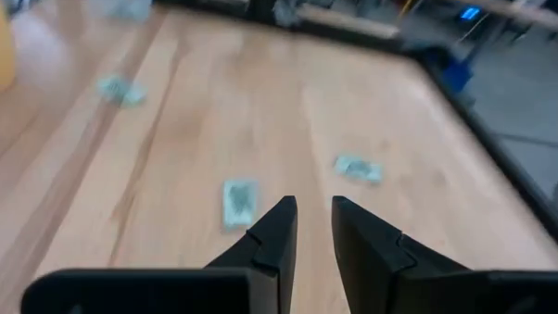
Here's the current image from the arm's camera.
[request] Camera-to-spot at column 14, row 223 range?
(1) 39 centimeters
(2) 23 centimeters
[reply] (2)
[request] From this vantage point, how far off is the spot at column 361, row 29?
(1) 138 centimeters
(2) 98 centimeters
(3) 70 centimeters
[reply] (3)
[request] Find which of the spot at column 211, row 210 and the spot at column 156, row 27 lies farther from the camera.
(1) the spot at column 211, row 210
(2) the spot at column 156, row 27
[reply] (2)
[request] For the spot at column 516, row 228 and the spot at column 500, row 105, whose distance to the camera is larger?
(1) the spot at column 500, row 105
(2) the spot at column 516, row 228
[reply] (1)
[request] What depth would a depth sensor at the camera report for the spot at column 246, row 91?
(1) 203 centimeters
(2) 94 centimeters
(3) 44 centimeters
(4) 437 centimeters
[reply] (3)
